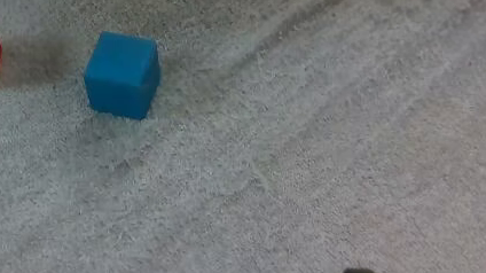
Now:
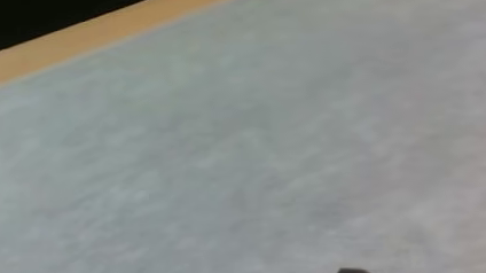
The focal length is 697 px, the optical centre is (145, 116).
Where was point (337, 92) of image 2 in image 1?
out of view
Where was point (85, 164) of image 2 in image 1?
out of view
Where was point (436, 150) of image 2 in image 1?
out of view
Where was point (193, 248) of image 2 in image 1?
out of view
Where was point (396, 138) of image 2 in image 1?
out of view
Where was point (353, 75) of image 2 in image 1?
out of view
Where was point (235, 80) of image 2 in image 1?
out of view
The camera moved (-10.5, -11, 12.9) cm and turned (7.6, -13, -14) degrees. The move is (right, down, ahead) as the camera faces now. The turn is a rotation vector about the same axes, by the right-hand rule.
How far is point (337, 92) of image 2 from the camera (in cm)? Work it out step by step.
In image 1: out of view, so can't triangulate
Depth by eye ≈ 53.3 cm
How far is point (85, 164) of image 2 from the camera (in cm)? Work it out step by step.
In image 1: out of view, so can't triangulate
Depth by eye ≈ 50.6 cm
